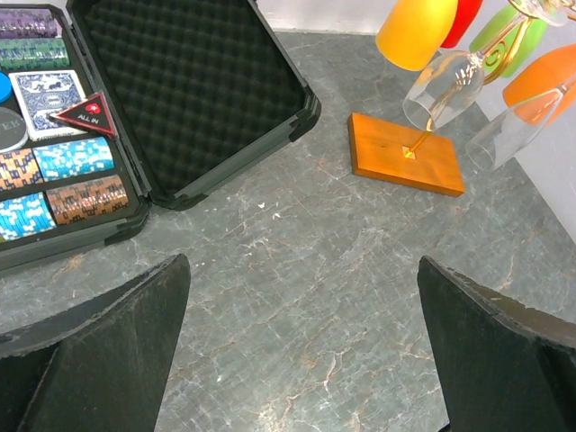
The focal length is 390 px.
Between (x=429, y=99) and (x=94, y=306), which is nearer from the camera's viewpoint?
(x=94, y=306)

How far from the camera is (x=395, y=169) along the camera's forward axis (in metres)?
0.633

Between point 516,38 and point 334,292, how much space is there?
1.272 ft

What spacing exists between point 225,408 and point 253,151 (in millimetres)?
270

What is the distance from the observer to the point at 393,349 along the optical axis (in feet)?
1.632

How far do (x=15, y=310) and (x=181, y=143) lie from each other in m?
0.235

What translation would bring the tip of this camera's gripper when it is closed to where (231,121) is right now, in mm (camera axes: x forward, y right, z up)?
(289, -69, 124)

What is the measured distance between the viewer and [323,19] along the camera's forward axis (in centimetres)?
78.9

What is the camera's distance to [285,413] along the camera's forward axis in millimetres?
421

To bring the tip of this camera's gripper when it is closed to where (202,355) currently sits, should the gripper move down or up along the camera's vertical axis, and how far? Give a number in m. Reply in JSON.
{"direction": "down", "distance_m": 0.132}

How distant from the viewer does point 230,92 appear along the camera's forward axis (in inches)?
17.46

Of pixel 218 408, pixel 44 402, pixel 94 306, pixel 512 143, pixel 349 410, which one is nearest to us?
pixel 44 402

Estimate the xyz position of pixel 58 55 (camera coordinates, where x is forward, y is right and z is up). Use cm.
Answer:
(47.2, -27.0, 19.0)

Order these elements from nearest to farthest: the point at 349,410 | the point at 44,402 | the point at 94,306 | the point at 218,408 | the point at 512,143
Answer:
the point at 44,402, the point at 94,306, the point at 218,408, the point at 349,410, the point at 512,143

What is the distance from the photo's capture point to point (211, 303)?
1.484 ft

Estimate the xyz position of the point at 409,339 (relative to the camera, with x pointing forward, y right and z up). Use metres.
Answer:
(0.511, 0.163, -0.166)

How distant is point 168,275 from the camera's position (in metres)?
0.129

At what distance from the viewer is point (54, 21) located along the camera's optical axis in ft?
1.631

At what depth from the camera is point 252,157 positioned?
16.67 inches

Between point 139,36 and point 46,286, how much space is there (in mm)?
318

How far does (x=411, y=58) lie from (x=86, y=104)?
398 mm

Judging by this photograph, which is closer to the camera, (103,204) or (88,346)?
(88,346)

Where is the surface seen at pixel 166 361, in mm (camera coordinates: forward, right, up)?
(127, -39, -47)

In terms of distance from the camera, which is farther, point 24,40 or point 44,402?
point 24,40

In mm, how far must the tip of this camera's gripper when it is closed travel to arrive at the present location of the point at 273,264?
357

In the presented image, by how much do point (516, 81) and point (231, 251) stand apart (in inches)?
18.05

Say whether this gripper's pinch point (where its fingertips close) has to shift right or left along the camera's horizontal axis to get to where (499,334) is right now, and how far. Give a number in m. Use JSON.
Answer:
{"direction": "right", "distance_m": 0.040}
